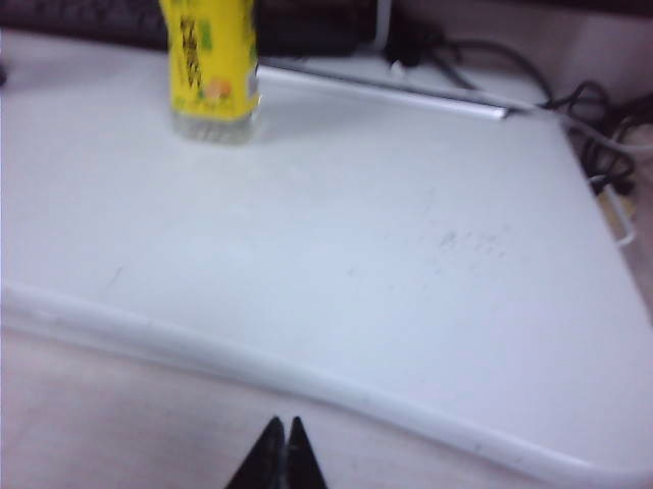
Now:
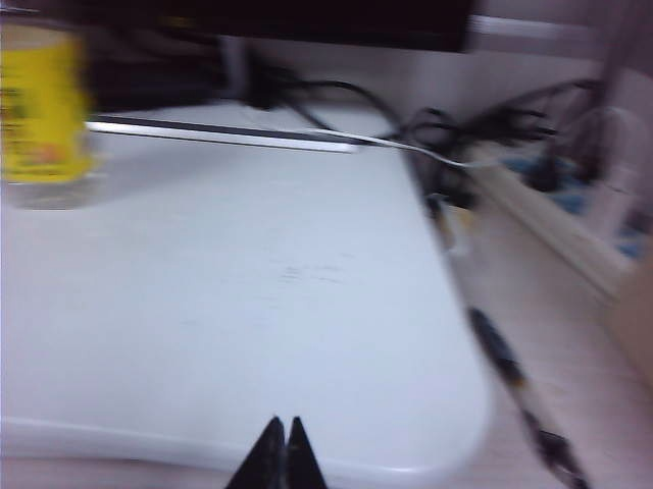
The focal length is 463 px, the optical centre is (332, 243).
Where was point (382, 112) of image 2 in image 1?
[534, 81]
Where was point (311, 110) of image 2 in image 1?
[461, 72]
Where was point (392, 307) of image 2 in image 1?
[564, 291]
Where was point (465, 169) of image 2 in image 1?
[628, 153]
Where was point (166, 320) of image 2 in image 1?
[329, 266]
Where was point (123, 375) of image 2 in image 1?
[293, 313]
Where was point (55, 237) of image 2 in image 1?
[220, 172]
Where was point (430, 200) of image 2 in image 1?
[593, 182]
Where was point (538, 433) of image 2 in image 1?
out of view
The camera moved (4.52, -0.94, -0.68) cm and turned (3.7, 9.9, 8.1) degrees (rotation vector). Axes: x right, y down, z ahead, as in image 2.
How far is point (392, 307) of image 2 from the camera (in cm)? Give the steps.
Same point in image 1: (564, 291)
Lens distortion: small
With the camera's turn undone = (564, 291) rotated by (-3.7, -9.9, -8.1) degrees = (478, 291)
Shift in x = 478 - 392 = 86 px
Pixels from centre = 478 - 332 = 146 px
Depth = (focal length * move right - pixels from centre * move ahead) / shift = (463 * 4.52 - 146 * (-0.68)) / 86 = (2092.76 - (-99.28)) / 86 = 2192.04 / 86 = 25.5 cm
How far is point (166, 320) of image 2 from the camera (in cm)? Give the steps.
Same point in image 1: (329, 266)
Lens distortion: small
With the camera's turn undone = (329, 266) rotated by (-3.7, -9.9, -8.1) degrees = (254, 303)
Shift in x = 254 - 166 = 88 px
Pixels from centre = 254 - 332 = -78 px
Depth = (focal length * move right - pixels from centre * move ahead) / shift = (463 * 4.52 - (-78) * (-0.68)) / 88 = (2092.76 - 53.04) / 88 = 2039.72 / 88 = 23.2 cm
